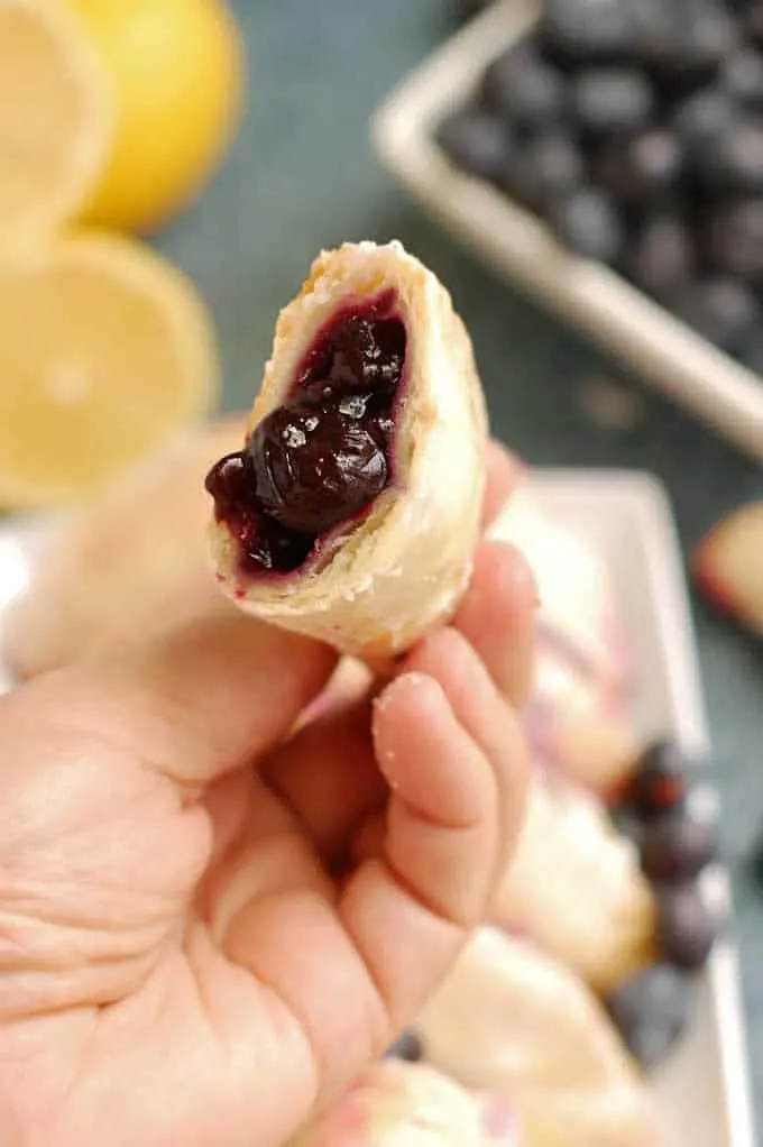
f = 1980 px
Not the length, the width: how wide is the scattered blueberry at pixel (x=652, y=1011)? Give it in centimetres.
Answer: 1.6 centimetres.
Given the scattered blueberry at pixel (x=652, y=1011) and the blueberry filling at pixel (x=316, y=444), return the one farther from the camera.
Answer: The scattered blueberry.
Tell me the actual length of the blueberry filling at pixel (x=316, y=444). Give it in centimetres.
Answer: 3.4 centimetres.
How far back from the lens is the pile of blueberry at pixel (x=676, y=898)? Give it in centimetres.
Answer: 32.5 centimetres.
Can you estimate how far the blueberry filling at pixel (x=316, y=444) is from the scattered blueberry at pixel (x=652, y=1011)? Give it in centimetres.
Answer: 14.4 centimetres.
